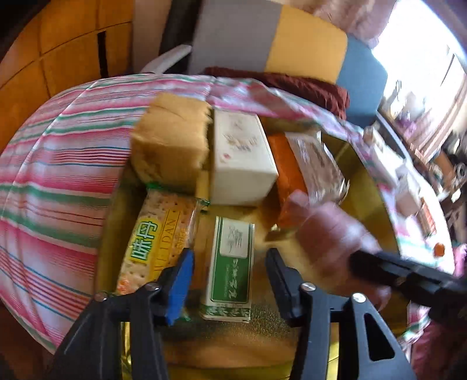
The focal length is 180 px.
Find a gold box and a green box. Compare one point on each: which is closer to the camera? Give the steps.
Gold box: pixel (371, 187), depth ≈ 17.8 cm
Green box: pixel (231, 263), depth ≈ 11.4 cm
Compare the depths: 11.4 < 17.8
Closer: green box
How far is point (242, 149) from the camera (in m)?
0.15
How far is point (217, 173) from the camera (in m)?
0.14
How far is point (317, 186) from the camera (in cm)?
14.9
